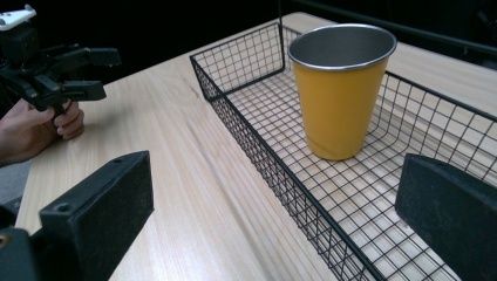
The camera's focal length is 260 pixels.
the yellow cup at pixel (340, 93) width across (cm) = 7
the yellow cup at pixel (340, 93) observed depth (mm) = 198
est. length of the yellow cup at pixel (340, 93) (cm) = 12
